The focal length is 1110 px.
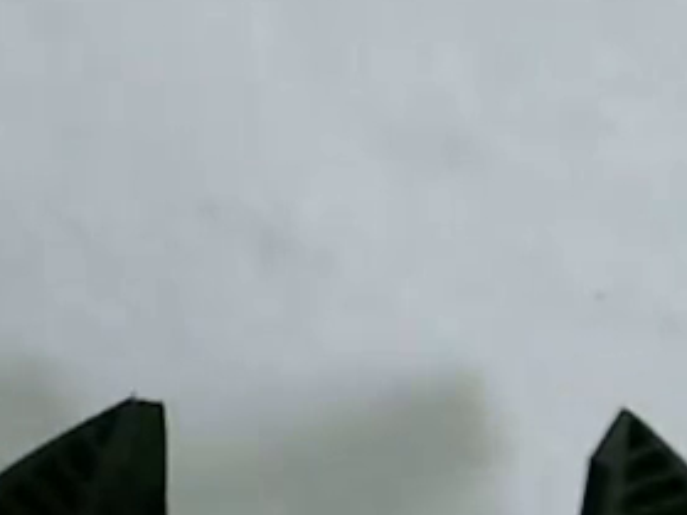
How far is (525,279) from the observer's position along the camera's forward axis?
0.469 feet

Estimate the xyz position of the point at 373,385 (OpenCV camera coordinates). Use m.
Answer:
(0.004, 0.016, 0.140)

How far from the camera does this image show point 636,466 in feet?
0.39

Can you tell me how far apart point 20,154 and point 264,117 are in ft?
0.11

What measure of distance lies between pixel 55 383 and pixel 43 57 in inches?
1.69

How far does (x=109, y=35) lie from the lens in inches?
5.70

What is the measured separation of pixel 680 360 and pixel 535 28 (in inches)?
1.80

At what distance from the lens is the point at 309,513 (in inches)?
5.42

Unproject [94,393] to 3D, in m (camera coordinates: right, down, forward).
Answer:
(-0.031, 0.017, 0.138)

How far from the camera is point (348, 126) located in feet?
0.47

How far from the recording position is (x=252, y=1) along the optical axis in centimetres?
14.6

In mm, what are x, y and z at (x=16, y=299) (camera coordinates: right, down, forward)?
(-42, 5, 139)

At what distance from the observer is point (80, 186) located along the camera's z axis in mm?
142

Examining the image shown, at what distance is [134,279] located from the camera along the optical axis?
0.461 ft

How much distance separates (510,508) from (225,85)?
0.06 m

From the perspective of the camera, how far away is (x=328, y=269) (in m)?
0.14

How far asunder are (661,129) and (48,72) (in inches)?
3.11

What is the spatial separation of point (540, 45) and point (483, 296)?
0.03 meters
